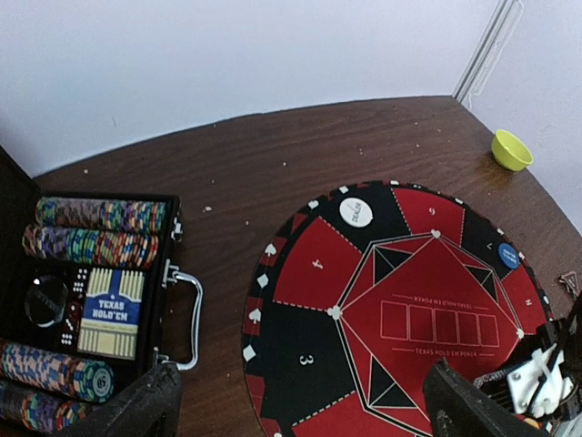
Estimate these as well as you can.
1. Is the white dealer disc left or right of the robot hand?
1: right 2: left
1
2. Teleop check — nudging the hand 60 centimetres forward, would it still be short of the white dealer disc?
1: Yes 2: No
2
